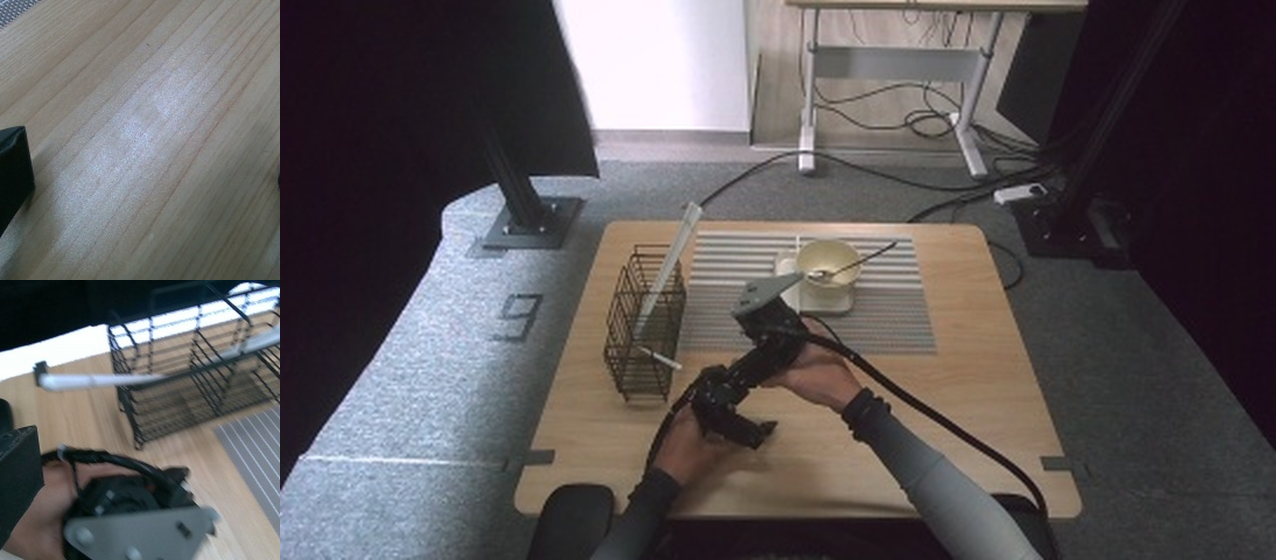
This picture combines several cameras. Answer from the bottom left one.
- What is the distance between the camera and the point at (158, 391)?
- 356 mm
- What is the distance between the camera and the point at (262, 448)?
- 298 mm
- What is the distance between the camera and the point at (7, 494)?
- 68 mm
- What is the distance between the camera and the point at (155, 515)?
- 136 mm
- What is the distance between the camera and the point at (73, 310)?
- 1104 mm
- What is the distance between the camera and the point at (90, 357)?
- 410 mm
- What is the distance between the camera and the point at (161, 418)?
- 330 mm
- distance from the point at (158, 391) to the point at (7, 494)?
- 301 mm
